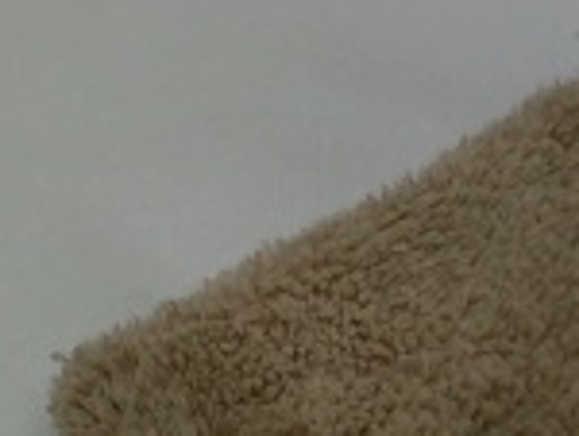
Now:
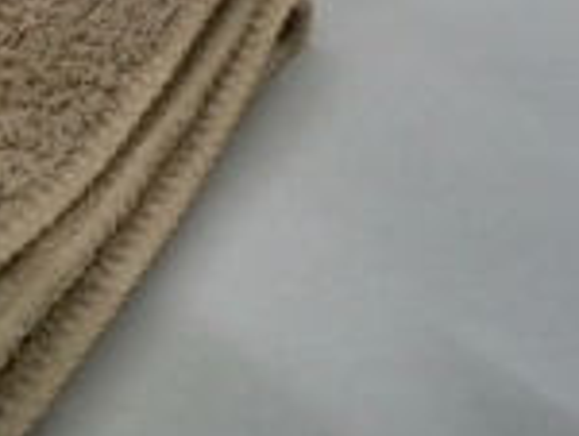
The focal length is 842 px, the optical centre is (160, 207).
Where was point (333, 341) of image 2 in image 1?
[108, 194]
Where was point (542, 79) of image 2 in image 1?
[283, 12]
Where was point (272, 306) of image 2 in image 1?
[67, 175]
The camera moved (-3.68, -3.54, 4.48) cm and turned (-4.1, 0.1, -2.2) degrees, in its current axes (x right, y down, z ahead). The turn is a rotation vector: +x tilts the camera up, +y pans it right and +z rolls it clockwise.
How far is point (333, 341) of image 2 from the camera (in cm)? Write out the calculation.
Match in image 1: (108, 194)
Lens distortion: small
Without the rotation = (108, 194) rotated by (4.1, -0.1, 2.2) degrees = (108, 132)
Shift in x = 108 - 333 = -225 px
Pixels from centre = 108 - 160 = -52 px
Depth = (focal length · move right - pixels from centre · move ahead) / shift = (842 · (-3.68) - (-52) · 4.48) / (-225) = (-3098.56 - (-232.96)) / (-225) = -2865.6 / (-225) = 12.7 cm
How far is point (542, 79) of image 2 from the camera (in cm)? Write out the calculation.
Match in image 1: (283, 12)
Lens distortion: small
Without the rotation = (283, 12) rotated by (4.1, -0.1, 2.2) degrees = (293, -48)
Shift in x = 293 - 542 = -249 px
Pixels from centre = 293 - 160 = 133 px
Depth = (focal length · move right - pixels from centre · move ahead) / shift = (842 · (-3.68) - 133 · 4.48) / (-249) = (-3098.56 - 595.84) / (-249) = -3694.4 / (-249) = 14.8 cm
